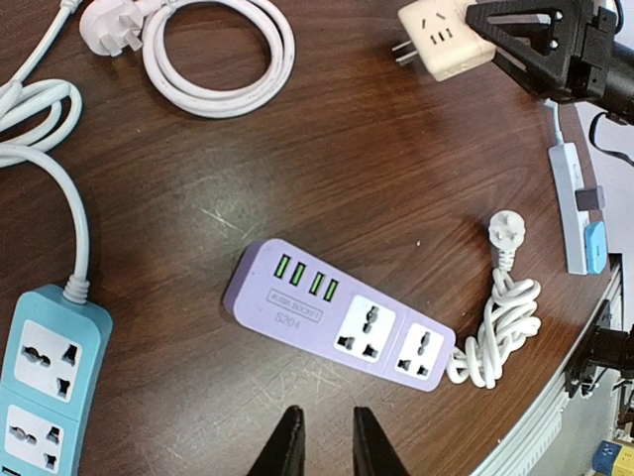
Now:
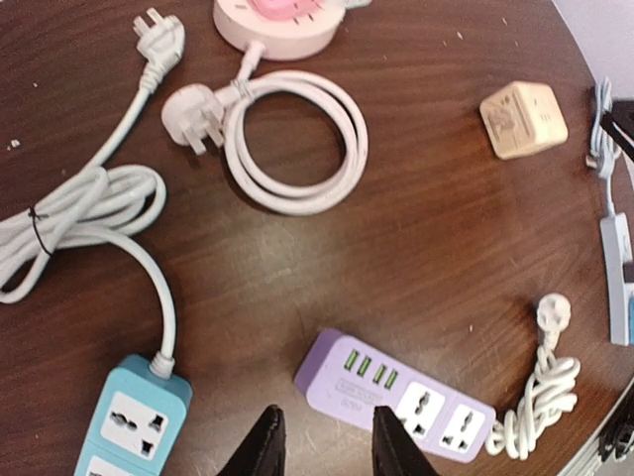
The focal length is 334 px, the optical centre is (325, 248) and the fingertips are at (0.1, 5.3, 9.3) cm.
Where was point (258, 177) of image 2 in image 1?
[178, 82]
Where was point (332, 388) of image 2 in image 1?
[262, 299]
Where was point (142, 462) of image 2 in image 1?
[59, 406]
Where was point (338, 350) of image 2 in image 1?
[266, 254]
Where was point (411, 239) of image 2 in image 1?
[345, 145]
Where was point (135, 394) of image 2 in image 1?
[46, 321]
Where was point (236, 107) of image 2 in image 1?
[156, 15]
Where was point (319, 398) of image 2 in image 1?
[248, 311]
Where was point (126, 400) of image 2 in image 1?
[37, 329]
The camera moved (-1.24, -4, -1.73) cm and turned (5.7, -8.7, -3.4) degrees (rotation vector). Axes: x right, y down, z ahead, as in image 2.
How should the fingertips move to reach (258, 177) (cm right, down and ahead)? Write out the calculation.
Match in image 1: (178, 82)
Lens distortion: too large to triangulate
Estimated depth: about 20.5 cm
Right of the camera: about -4.2 cm
Down from the camera: about -4.5 cm
Offset = (right, down, depth) - fingertips = (-4.2, -4.5, 20.5) - (0.1, 5.3, 9.3) = (-4.3, -9.8, 11.2) cm
Would closing now pinch that exact spot? no
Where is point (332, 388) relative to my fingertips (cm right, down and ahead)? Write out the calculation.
Match in image 1: (262, 299)
Lens distortion: too large to triangulate
Estimated depth: about 18.4 cm
Right of the camera: about 0.4 cm
Down from the camera: about 8.2 cm
Offset = (right, down, depth) - fingertips = (0.4, 8.2, 18.4) - (0.1, 5.3, 9.3) = (0.3, 2.9, 9.1) cm
Would closing now pinch that exact spot? no
